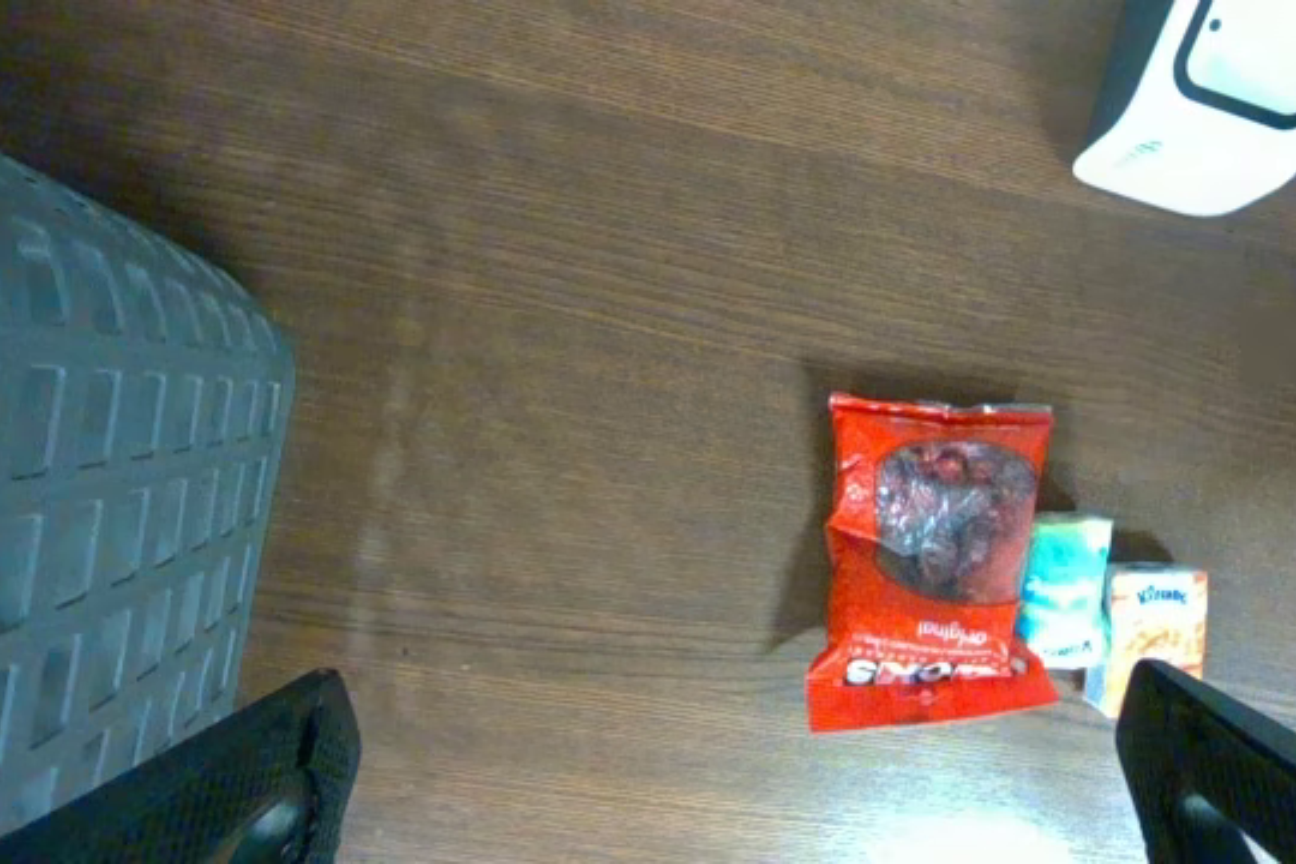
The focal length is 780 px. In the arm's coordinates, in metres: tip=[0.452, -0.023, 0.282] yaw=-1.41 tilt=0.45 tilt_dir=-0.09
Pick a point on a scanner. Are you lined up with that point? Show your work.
Scanner: pixel (1234, 97)
Where the gripper would land: (672, 491)
Offset right in the picture ≈ 0.241 m
Offset up in the picture ≈ 0.178 m
Picture right, in the arm's axes = (cos(yaw), sin(yaw)) = (cos(-1.41), sin(-1.41)) = (0.160, -0.987)
Picture up, in the arm's axes = (-sin(yaw), cos(yaw)) = (0.987, 0.160)
Move = offset right · picture right + offset up · picture up = 0.241 · (0.160, -0.987) + 0.178 · (0.987, 0.160) = (0.214, -0.209) m
New position = tip + move = (0.452, -0.023) + (0.214, -0.209) = (0.666, -0.232) m
Distance to move = √(0.214² + (-0.209)²) = 0.299 m
Lined up (within 0.02 m)? 0.299 ≥ 0.02, so no
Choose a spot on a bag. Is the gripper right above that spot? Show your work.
Bag: pixel (934, 558)
Where the gripper would land: (672, 491)
Offset right in the picture ≈ 0.123 m
Offset up in the picture ≈ -0.029 m
Picture right, in the arm's axes = (cos(yaw), sin(yaw)) = (cos(-1.41), sin(-1.41)) = (0.160, -0.987)
Picture up, in the arm's axes = (-sin(yaw), cos(yaw)) = (0.987, 0.160)
Move = offset right · picture right + offset up · picture up = 0.123 · (0.160, -0.987) + (-0.029) · (0.987, 0.160) = (-0.009, -0.126) m
New position = tip + move = (0.452, -0.023) + (-0.009, -0.126) = (0.443, -0.149) m
Distance to move = √((-0.009)² + (-0.126)²) = 0.126 m
Lined up (within 0.02 m)? 0.126 ≥ 0.02, so no
